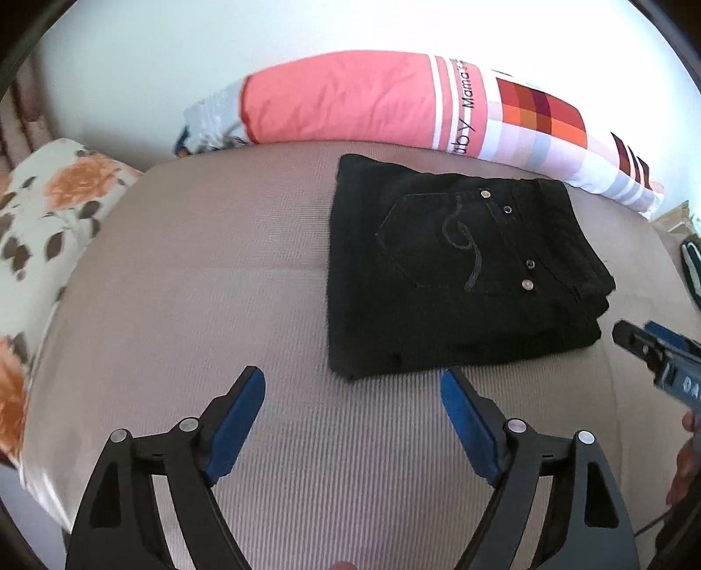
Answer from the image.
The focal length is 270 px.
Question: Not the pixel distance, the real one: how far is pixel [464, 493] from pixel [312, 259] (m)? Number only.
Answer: 0.228

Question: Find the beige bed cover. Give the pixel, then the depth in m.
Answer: [219, 285], 0.227 m

